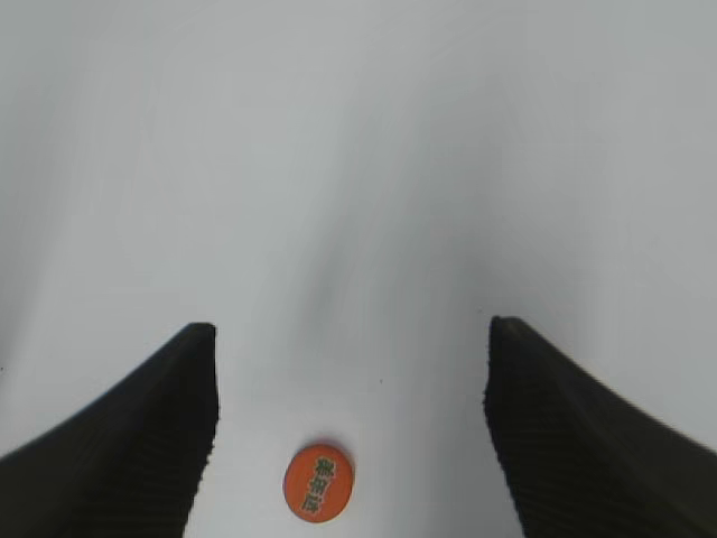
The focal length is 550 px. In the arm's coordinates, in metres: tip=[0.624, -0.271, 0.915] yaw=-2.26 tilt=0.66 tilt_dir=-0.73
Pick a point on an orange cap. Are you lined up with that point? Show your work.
Orange cap: pixel (319, 473)
Spot straight below the gripper: (341, 373)
Error right in the picture: about -0.010 m
Error up in the picture: about -0.040 m
Picture right, in the arm's axes = (cos(yaw), sin(yaw)) = (cos(-2.26), sin(-2.26)) = (-0.636, -0.772)
Picture up, in the arm's axes = (-sin(yaw), cos(yaw)) = (0.772, -0.636)
Move = error right * picture right + error up * picture up = -0.010 * (-0.636, -0.772) + (-0.040) * (0.772, -0.636) = (-0.025, 0.033) m
New position = tip + move = (0.624, -0.271) + (-0.025, 0.033) = (0.599, -0.238) m
Length of the move = sqrt((-0.025)^2 + 0.033^2) = 0.041 m
Lined up (within 0.02 m)? 0.041 >= 0.02, so no
